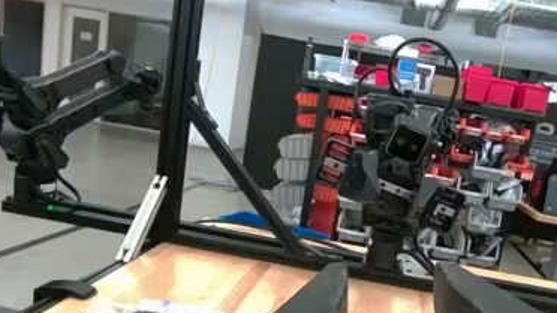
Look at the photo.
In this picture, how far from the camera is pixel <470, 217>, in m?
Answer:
2.20
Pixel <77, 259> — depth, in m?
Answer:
2.82
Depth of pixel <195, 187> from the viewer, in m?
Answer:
4.50
